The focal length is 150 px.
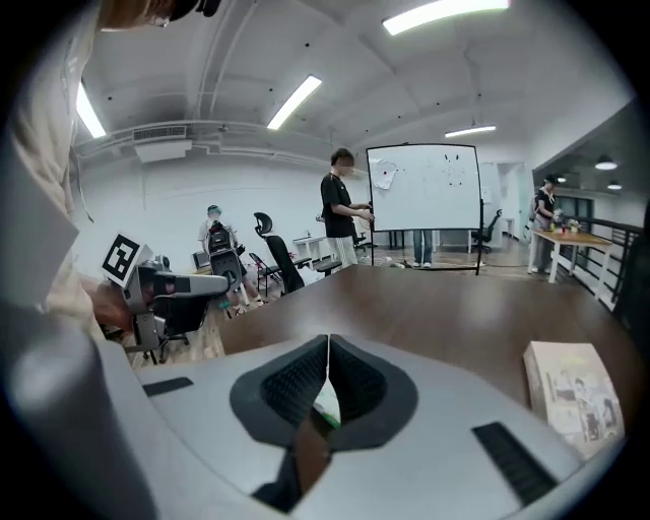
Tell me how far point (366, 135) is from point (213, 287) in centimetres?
536.2

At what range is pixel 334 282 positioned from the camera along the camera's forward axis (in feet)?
2.363

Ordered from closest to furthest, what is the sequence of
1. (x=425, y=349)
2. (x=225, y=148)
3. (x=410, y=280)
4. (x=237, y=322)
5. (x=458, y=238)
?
(x=425, y=349)
(x=237, y=322)
(x=410, y=280)
(x=225, y=148)
(x=458, y=238)

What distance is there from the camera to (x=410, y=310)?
0.413 meters

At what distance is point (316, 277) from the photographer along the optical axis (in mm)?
1528

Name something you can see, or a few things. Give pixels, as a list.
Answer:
- whiteboard (423, 203)
- pack (329, 406)

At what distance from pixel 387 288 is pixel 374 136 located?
4.924m

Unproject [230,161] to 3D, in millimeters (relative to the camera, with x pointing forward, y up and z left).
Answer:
(2533, 2048, 2057)

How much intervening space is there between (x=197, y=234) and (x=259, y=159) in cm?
208.5

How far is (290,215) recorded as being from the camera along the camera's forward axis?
3603 millimetres

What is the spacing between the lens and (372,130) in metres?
3.569

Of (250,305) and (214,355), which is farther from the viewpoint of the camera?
(250,305)

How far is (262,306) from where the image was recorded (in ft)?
1.899

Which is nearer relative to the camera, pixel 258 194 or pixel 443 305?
pixel 443 305

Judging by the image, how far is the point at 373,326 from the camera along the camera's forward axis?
37.9 centimetres

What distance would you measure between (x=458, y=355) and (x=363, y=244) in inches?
207.36

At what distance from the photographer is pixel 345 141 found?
13.239ft

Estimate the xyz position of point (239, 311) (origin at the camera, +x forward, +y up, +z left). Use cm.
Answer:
(197.9, -73.1, 130.4)
